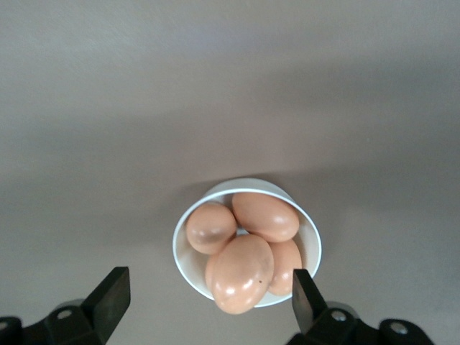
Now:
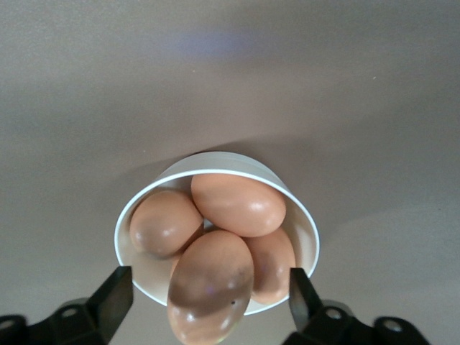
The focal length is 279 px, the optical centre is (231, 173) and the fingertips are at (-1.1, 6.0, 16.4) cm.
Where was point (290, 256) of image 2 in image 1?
[299, 260]
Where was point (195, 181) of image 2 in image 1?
[235, 197]
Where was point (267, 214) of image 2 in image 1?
[286, 226]
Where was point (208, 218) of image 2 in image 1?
[242, 225]
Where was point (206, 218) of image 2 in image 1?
[241, 225]
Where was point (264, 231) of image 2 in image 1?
[282, 239]
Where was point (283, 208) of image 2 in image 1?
[297, 222]
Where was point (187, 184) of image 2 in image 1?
[229, 199]
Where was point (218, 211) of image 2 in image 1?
[251, 220]
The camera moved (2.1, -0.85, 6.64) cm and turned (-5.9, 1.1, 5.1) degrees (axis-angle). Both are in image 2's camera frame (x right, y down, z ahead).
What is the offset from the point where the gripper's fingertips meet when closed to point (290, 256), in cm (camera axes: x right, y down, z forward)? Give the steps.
Match in image 1: (299, 260)
Lens distortion: small
Without the rotation = (299, 260) rotated by (5.9, -1.1, -5.1) degrees = (298, 223)
Parallax in y = 223 - 256 = -33 px
Pixels from centre = 223 - 173 = 50 px
Depth = (focal length * move down - pixels from centre * move ahead) / parallax = (279 * (-0.85) - 50 * 6.64) / (-33) = (-237.15 - 332) / (-33) = -569.15 / (-33) = 17.2 cm
Right of the camera = (x - centre x) * depth / focal length = (290 - 231) * 17.2 / 279 = 3.6 cm
Down from the camera = (y - centre y) * depth / focal length = (256 - 173) * 17.2 / 279 = 5.1 cm
From the fingertips = (right, down, depth) - fingertips = (3.6, 5.1, 17.2) - (-1.1, 6.0, 16.4) = (4.7, -0.9, 0.8) cm
If I closed now, would that point be between the fingertips? maybe
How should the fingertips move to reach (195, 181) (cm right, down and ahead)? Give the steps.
Match in image 1: (235, 197)
Lens distortion: small
Without the rotation = (235, 197) rotated by (5.9, -1.1, -5.1) degrees = (230, 168)
Parallax in x = 230 - 195 = 35 px
Pixels from centre = 230 - 231 = -1 px
Depth = (focal length * move right - pixels from centre * move ahead) / parallax = (279 * 2.1 - (-1) * 6.64) / 35 = (585.9 - (-6.64)) / 35 = 592.54 / 35 = 16.9 cm
Right of the camera = (x - centre x) * depth / focal length = (195 - 231) * 16.9 / 279 = -2.2 cm
Down from the camera = (y - centre y) * depth / focal length = (181 - 173) * 16.9 / 279 = 0.5 cm
From the fingertips = (right, down, depth) - fingertips = (-2.2, 0.5, 16.9) - (-1.1, 6.0, 16.4) = (-1.1, -5.5, 0.5) cm
If I closed now, would that point be between the fingertips? no
